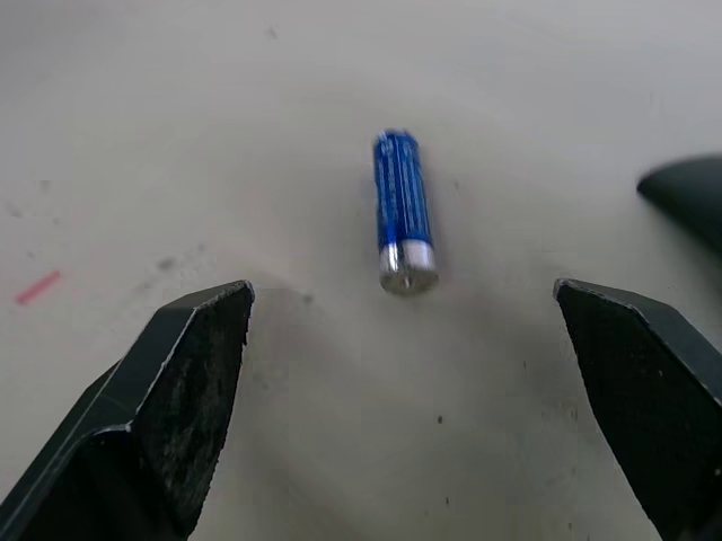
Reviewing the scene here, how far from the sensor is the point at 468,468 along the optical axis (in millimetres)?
88

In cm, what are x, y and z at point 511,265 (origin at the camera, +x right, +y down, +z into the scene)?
(4.0, 0.0, 11.7)

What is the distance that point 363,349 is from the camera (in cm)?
10.5

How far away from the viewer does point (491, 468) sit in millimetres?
87

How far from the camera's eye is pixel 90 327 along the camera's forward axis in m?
0.11

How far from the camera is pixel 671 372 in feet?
0.21

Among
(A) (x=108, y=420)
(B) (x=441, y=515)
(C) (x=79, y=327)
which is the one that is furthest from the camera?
(C) (x=79, y=327)

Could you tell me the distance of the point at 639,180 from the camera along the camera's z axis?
0.13 metres

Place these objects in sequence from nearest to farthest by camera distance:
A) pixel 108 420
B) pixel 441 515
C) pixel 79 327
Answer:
1. pixel 108 420
2. pixel 441 515
3. pixel 79 327

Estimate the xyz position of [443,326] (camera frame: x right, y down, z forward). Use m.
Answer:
(0.020, 0.015, 0.108)

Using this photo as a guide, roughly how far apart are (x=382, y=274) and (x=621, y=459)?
62 millimetres

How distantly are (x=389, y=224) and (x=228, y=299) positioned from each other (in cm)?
4.5

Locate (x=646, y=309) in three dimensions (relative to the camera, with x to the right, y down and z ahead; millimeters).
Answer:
(48, 8, 74)

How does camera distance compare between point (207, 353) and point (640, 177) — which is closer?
point (207, 353)

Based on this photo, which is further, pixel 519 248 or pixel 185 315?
pixel 519 248

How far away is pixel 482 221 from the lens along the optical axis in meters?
0.12

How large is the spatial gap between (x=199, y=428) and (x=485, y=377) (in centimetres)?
6.1

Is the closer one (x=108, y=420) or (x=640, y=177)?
(x=108, y=420)

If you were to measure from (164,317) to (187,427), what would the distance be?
1.8cm

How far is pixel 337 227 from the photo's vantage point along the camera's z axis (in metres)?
0.12

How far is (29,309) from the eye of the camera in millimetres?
115

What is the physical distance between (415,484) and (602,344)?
4.5cm

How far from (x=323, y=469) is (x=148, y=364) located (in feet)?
0.14
